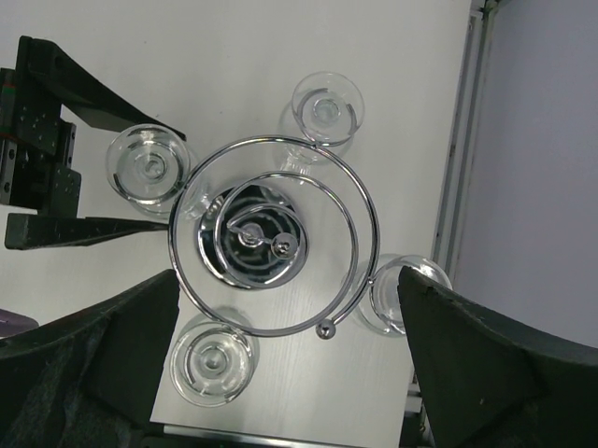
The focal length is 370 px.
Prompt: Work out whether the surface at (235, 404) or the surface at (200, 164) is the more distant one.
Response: Ranking the surface at (235, 404) and the surface at (200, 164) by depth, the farther comes out as the surface at (235, 404).

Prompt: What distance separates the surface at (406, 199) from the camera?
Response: The distance from the camera to the surface at (406, 199) is 52.9 centimeters.

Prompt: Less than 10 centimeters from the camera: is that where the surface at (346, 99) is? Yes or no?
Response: no

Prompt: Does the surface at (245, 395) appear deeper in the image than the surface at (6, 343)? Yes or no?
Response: yes

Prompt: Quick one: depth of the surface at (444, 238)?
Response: Measured from the camera, the surface at (444, 238) is 54.4 centimeters away.

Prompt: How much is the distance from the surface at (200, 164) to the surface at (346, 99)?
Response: As the crow flies, the surface at (200, 164) to the surface at (346, 99) is 12.1 centimeters.

